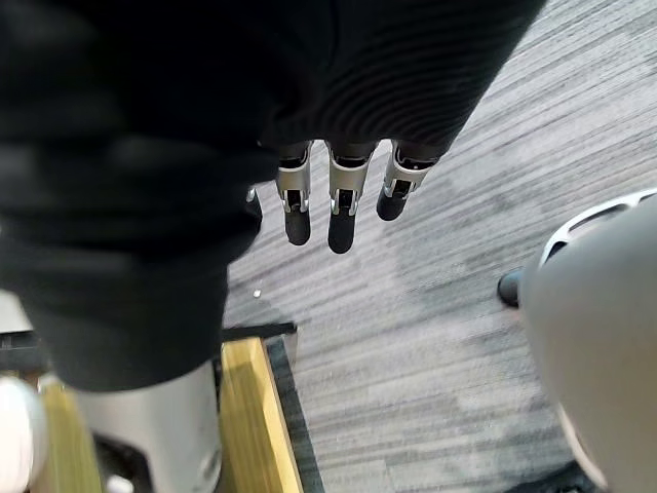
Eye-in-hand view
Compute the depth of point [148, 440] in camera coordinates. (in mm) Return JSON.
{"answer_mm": 64}

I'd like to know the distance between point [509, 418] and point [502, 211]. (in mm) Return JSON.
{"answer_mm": 327}

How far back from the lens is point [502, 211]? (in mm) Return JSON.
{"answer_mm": 508}

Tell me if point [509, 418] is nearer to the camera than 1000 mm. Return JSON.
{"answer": true}

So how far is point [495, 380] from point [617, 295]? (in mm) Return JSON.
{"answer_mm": 390}

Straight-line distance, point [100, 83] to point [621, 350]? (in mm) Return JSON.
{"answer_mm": 225}

